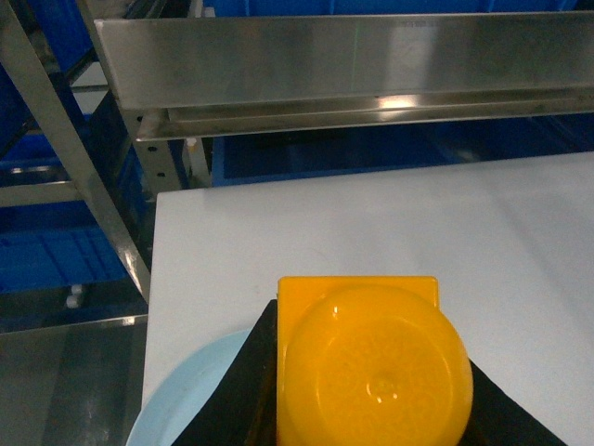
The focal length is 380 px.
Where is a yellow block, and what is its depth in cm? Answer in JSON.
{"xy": [368, 358], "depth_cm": 6.3}
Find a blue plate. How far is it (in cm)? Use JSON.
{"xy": [180, 410], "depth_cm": 27.0}
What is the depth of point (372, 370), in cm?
6.2
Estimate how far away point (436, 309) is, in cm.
6.8
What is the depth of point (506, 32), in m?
0.321
